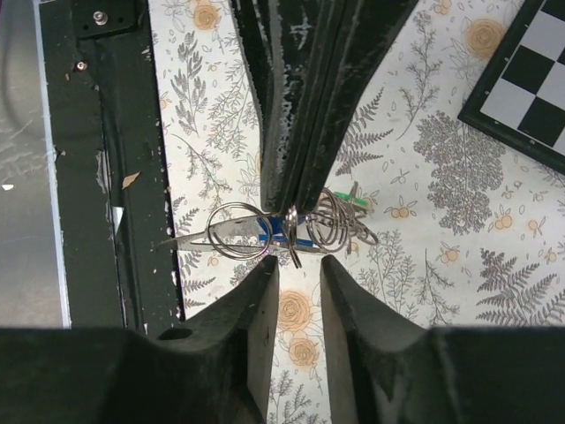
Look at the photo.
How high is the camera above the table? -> Roughly 37.6 centimeters
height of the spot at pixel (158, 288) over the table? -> Roughly 0.0 centimeters
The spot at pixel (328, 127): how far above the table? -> Roughly 27.9 centimeters
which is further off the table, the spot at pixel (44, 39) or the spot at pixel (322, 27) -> The spot at pixel (322, 27)
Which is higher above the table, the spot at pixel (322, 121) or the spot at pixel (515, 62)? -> The spot at pixel (322, 121)
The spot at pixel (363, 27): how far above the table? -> Roughly 29.3 centimeters
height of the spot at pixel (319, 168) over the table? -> Roughly 27.2 centimeters
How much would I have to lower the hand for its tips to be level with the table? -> Roughly 22.7 centimeters
